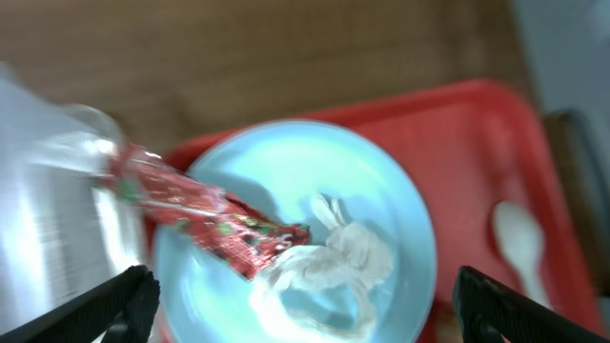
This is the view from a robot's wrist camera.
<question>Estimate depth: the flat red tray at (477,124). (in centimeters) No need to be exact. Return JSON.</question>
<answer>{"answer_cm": 29}</answer>
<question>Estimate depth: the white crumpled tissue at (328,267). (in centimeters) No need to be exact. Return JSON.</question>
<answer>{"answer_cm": 25}</answer>
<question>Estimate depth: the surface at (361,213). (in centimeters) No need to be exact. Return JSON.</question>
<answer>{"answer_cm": 26}</answer>
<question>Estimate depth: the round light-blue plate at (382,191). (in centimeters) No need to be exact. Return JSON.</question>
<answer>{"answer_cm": 26}</answer>
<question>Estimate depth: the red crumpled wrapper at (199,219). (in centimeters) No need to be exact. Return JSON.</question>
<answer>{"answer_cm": 22}</answer>
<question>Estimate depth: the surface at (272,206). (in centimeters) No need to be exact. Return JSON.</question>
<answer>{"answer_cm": 26}</answer>
